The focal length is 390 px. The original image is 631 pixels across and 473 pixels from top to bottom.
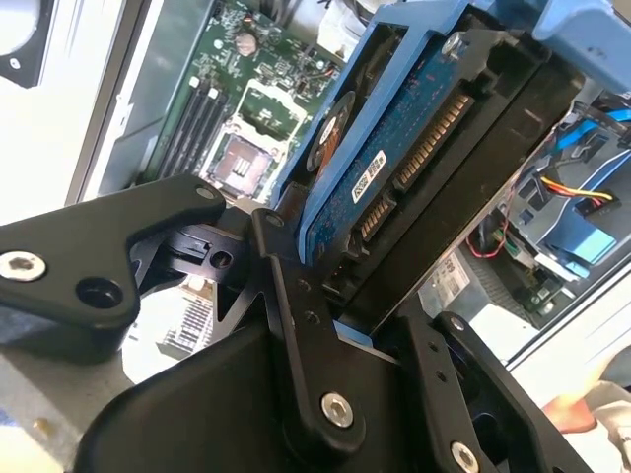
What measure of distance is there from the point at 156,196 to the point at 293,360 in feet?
0.181

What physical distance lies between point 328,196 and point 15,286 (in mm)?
87

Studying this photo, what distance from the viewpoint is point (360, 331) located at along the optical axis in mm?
114

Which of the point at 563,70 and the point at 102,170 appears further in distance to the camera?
the point at 102,170

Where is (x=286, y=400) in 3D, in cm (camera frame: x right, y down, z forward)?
(-0.5, 2.9, 6.7)

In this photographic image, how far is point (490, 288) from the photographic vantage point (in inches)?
14.56

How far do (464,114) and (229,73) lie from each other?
1.188 feet

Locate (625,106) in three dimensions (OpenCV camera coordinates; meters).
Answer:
(0.228, -0.093, 0.282)

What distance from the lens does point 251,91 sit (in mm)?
405

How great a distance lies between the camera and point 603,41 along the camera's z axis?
0.229 ft

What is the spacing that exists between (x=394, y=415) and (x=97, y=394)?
0.056 meters

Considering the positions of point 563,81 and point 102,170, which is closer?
point 563,81

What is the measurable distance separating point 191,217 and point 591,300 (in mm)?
362

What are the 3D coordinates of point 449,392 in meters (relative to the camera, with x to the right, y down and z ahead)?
(0.030, 0.035, 0.085)

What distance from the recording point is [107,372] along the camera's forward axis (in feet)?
0.213

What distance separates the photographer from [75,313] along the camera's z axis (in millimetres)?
61

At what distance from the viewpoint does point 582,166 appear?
30.9cm

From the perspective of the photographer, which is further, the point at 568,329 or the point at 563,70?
the point at 568,329

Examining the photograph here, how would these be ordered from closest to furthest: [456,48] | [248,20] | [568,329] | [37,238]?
[37,238], [456,48], [568,329], [248,20]

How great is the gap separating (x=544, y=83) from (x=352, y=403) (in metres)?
0.074

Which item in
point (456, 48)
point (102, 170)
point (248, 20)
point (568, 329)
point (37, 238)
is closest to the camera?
point (37, 238)

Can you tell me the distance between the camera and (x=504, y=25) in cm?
9.2

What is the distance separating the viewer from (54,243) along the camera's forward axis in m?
0.071
